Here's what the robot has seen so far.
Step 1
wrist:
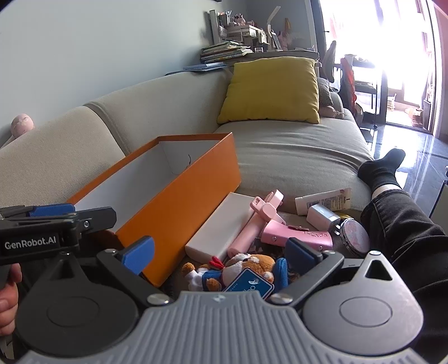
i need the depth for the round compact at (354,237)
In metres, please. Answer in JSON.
{"answer_m": 0.276}

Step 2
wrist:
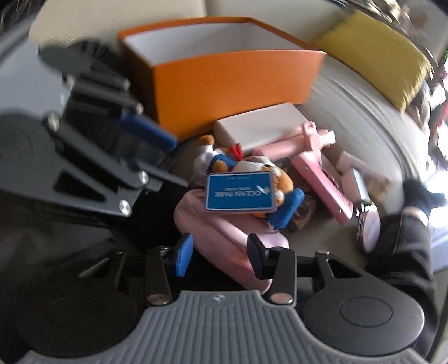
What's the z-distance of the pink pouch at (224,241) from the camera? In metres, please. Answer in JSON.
{"answer_m": 0.178}

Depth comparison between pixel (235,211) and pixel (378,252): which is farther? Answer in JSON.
{"answer": "pixel (378,252)"}

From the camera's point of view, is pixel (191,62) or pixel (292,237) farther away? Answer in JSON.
{"answer": "pixel (292,237)"}

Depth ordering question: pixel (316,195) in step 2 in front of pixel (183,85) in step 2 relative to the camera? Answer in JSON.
{"answer": false}

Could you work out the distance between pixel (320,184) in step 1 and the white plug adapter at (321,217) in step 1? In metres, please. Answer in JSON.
{"answer_m": 0.118}

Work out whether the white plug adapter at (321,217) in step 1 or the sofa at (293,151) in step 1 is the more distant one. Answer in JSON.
{"answer": "sofa"}

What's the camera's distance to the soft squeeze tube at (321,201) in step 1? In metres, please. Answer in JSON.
{"answer_m": 0.352}

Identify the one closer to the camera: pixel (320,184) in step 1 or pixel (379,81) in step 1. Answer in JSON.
{"answer": "pixel (320,184) in step 1"}

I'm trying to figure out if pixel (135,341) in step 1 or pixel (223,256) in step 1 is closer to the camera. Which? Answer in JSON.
{"answer": "pixel (135,341) in step 1"}

